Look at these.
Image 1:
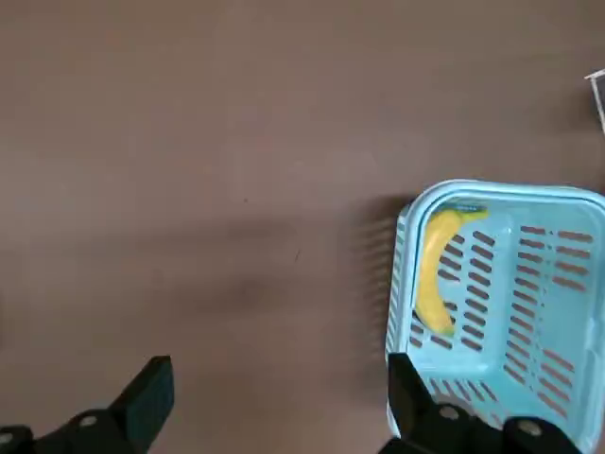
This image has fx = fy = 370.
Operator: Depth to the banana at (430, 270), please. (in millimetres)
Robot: 460 millimeters
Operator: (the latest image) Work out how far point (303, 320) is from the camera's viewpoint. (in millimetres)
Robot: 502 millimeters
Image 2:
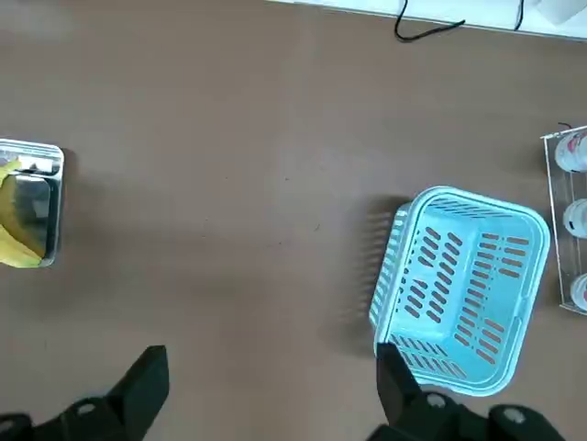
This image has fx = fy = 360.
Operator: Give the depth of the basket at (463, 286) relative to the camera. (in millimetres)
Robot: 633 millimeters
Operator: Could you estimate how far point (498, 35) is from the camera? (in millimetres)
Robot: 627 millimeters
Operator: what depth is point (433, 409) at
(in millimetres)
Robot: 92 millimeters
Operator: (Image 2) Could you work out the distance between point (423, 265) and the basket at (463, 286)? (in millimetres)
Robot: 80 millimeters
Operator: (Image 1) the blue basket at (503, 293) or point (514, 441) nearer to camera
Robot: point (514, 441)
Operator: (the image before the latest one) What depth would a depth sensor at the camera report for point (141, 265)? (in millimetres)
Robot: 498 millimeters
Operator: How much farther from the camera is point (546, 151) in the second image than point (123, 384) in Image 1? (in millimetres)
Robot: 125 millimeters
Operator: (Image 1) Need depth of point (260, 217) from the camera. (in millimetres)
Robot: 490 millimeters
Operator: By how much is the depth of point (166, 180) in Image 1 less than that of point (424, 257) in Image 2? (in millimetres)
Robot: 148 millimeters
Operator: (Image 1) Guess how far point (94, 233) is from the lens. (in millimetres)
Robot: 495 millimeters
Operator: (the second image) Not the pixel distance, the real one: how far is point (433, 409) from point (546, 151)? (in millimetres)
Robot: 711 millimeters
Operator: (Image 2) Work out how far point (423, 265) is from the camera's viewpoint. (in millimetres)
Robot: 636 millimeters
